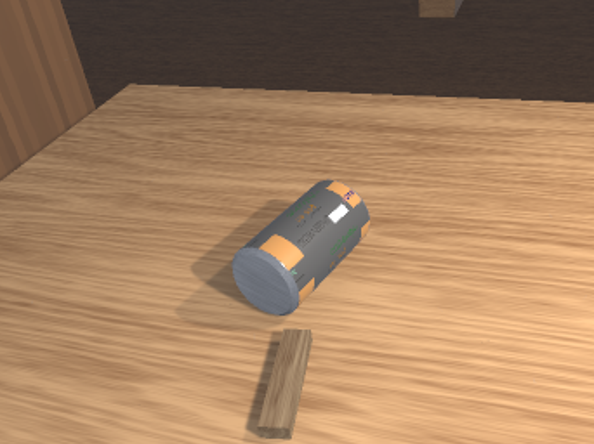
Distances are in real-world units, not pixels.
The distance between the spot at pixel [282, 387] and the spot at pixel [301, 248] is 11.4 cm.
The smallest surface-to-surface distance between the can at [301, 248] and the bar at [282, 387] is 1.8 cm.
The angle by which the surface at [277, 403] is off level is 0 degrees.
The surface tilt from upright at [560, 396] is 90 degrees.
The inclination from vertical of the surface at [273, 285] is 0 degrees.
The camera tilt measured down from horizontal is 33 degrees.
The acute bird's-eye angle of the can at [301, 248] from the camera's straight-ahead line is 39 degrees.
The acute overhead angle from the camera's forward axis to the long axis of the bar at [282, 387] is 14 degrees.
